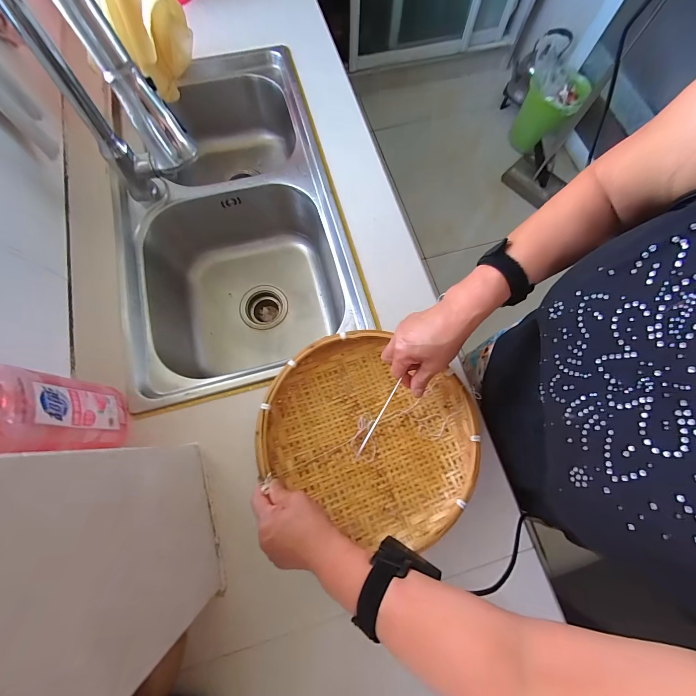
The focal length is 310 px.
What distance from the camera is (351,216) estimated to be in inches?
22.53

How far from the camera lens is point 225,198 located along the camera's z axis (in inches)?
25.02

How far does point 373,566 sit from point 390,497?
137 millimetres

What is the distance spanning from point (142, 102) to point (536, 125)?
5.763 ft

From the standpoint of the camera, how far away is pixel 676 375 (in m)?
0.190

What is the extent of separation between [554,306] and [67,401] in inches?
21.19

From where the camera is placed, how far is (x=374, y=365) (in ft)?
1.609

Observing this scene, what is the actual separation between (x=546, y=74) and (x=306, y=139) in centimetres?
140.5

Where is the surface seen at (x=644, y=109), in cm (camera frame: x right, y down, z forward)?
(123.2, -99.2, 129.3)

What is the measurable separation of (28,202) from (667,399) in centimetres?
82.3

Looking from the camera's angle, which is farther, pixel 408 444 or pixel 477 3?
pixel 477 3

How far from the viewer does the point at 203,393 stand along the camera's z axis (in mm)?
475

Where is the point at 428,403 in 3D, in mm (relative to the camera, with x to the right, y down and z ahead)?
(121, 83, 469)

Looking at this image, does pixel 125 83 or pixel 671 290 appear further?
pixel 125 83

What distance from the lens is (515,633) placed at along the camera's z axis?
0.230m

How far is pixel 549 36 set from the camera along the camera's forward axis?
4.351 feet

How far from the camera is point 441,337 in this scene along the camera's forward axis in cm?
35.5

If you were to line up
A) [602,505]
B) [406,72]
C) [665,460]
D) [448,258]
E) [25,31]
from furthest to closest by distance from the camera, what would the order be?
[406,72] → [448,258] → [25,31] → [602,505] → [665,460]

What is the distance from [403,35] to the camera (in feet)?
5.086

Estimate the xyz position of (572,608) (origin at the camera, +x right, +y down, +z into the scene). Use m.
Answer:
(0.268, 0.311, 0.371)

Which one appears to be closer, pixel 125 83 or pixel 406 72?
pixel 125 83

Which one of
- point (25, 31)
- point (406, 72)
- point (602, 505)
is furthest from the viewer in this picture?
point (406, 72)

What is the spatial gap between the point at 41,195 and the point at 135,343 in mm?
294
